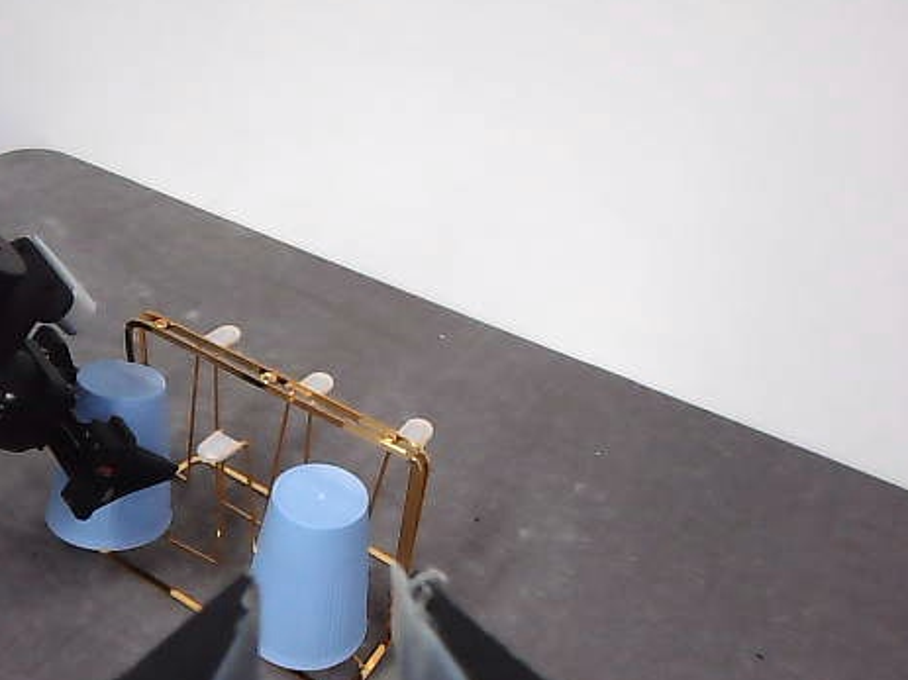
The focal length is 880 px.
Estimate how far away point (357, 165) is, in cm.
93.3
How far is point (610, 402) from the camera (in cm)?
85.9
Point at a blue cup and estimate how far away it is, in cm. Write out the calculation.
Pixel: (308, 569)
Edge pixels: (309, 465), (309, 669)
Span in pixels = 669 - 465 = 204 px
Actual span ≈ 12.6 cm
Distance from the camera = focal length * actual span / span in pixels = 880 * 12.6 / 204 = 54.4 cm
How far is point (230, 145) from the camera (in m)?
1.002
